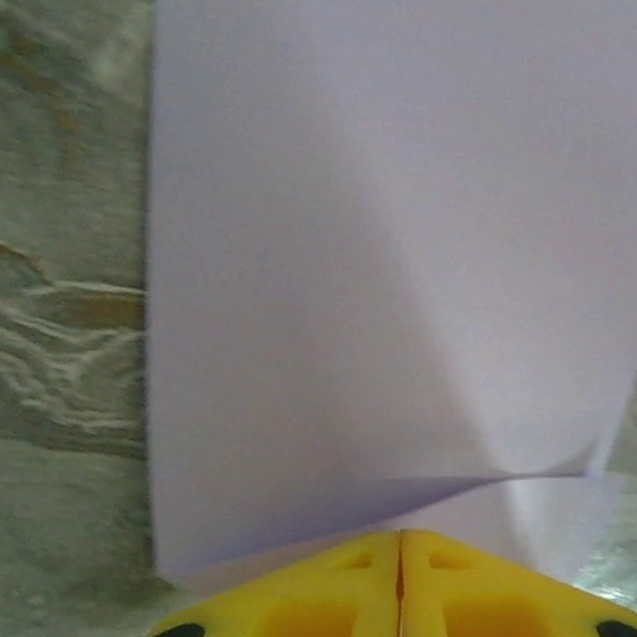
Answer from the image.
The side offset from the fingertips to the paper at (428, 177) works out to 4 millimeters right.
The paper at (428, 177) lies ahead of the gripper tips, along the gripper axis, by 19 millimeters.
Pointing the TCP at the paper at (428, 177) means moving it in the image up.
